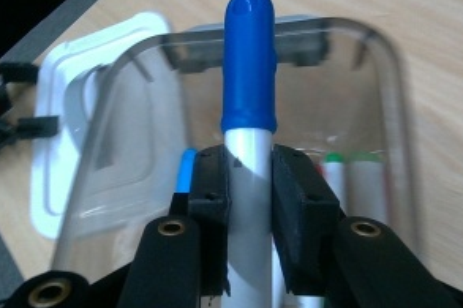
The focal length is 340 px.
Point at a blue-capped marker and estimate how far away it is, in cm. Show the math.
Position in the image: (247, 73)
Endpoints: (223, 59), (277, 60)
Size in pixels = √((277 - 223)² + (60 - 59)²) = 54 px
Physical size ≈ 1.7 cm
Depth = focal length · physical size / size in pixels = 340 · 1.7 / 54 = 10.7 cm
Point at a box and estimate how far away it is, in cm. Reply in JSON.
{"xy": [399, 114], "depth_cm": 15.0}
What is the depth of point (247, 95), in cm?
10.1
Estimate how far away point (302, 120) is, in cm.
29.8
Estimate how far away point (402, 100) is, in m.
0.153
